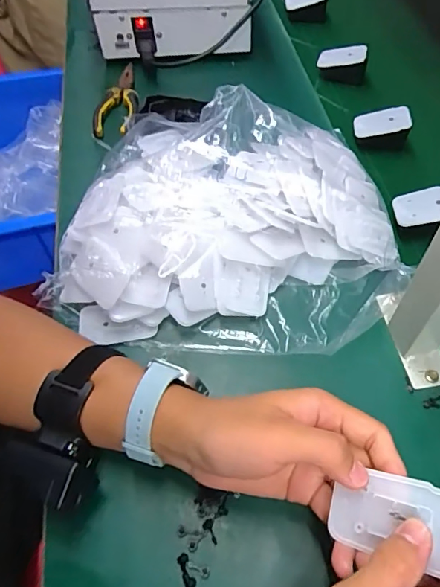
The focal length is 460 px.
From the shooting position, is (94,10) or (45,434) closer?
(45,434)

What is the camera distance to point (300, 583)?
0.316 m

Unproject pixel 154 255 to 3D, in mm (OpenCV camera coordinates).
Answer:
(-57, -34, 423)

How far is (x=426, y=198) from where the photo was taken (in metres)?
0.476

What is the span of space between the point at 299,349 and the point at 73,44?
0.600 meters

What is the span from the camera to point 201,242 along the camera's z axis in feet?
1.351

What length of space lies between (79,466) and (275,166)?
32.0 cm

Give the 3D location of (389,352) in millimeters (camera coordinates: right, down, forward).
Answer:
(156, 54, 405)

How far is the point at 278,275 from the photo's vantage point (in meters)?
0.442

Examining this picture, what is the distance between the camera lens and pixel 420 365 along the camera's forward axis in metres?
0.396

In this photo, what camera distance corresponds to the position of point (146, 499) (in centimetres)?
35.6

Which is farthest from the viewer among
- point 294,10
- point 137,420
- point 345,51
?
point 294,10

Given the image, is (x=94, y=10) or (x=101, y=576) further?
(x=94, y=10)

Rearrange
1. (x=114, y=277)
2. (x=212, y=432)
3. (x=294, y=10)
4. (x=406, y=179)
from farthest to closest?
1. (x=294, y=10)
2. (x=406, y=179)
3. (x=114, y=277)
4. (x=212, y=432)

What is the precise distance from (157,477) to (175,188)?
26.4 cm

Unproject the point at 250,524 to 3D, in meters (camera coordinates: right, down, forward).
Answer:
(0.024, 0.169, 0.340)

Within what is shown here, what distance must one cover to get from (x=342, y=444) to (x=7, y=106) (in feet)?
2.998

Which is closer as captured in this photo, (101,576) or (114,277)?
(101,576)

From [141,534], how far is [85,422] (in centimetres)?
9.4

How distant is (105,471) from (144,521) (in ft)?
0.163

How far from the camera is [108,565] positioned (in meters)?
0.336

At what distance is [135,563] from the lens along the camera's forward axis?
1.093 feet

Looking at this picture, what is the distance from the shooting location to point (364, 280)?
0.442m
